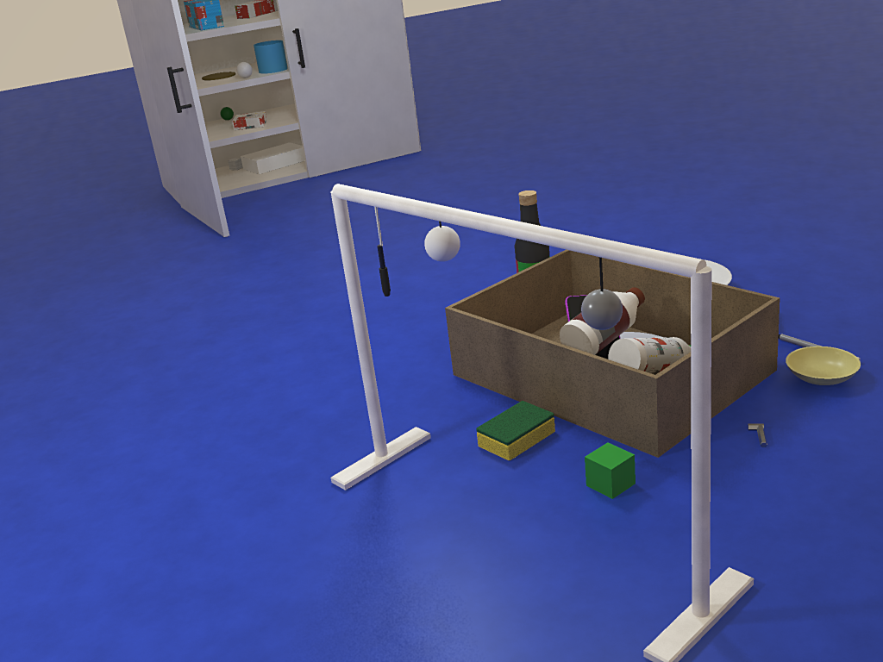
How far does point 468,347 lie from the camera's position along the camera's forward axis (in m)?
1.49

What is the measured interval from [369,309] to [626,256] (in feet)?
3.32

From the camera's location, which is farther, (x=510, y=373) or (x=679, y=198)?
(x=679, y=198)

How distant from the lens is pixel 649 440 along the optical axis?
1.27 m

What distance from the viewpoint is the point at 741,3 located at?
4777 millimetres

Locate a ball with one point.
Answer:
[442,243]

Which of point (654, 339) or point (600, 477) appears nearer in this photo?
point (600, 477)

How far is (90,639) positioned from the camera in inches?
42.30

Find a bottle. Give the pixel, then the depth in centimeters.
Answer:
(648, 352), 132.2 centimeters

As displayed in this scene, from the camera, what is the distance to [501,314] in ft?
5.18

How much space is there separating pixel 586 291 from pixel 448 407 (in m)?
0.37

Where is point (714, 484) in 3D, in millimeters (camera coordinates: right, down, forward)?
(344, 194, 1201)

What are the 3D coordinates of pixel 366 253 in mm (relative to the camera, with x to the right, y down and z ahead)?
(-165, -171, 2111)

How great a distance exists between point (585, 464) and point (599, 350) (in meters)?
0.25

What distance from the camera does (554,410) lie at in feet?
4.56

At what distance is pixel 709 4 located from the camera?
15.992 feet

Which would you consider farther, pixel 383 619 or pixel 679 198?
pixel 679 198

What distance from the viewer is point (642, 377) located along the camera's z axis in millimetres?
1235

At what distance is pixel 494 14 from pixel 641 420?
4660 millimetres
